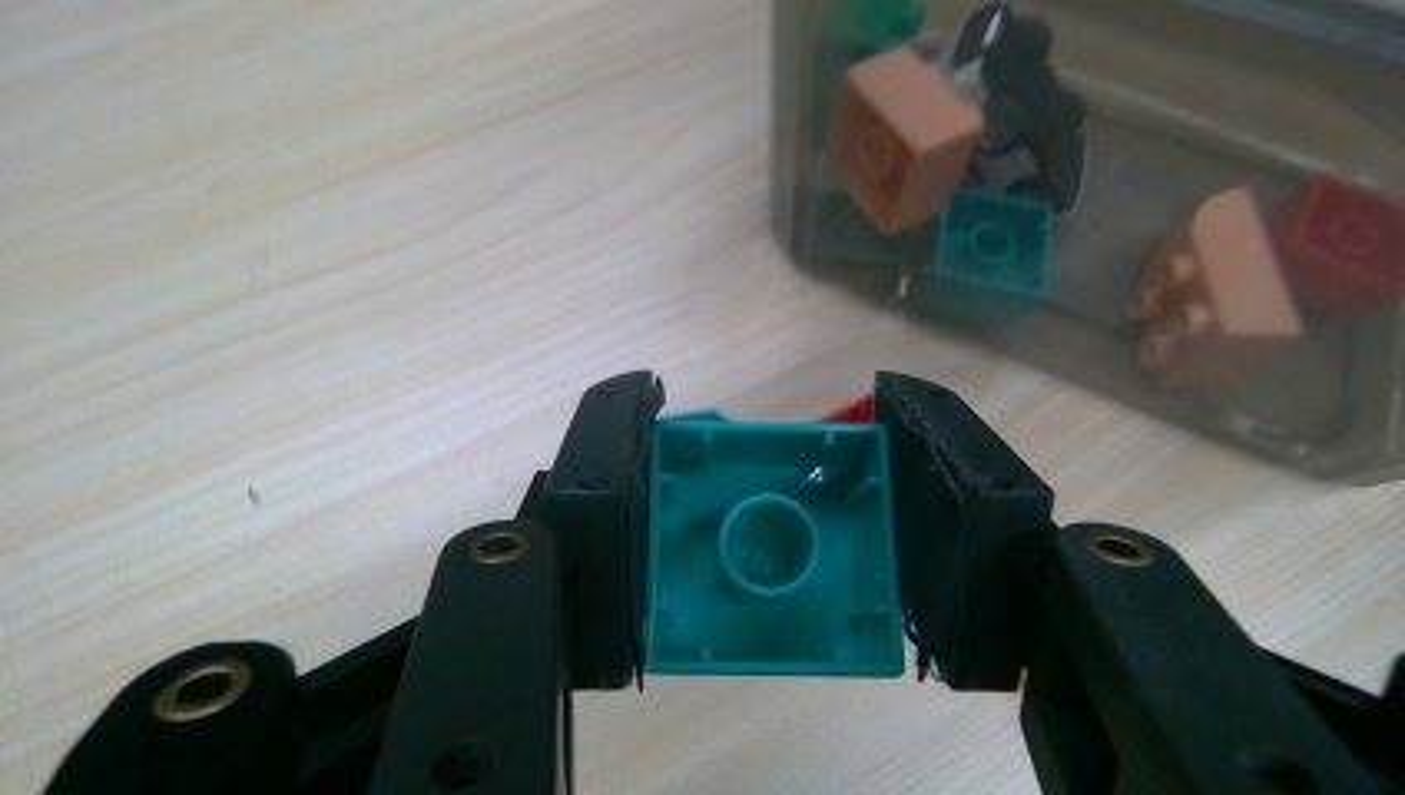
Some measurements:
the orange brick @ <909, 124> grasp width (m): 0.04
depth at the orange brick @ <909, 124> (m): 0.17
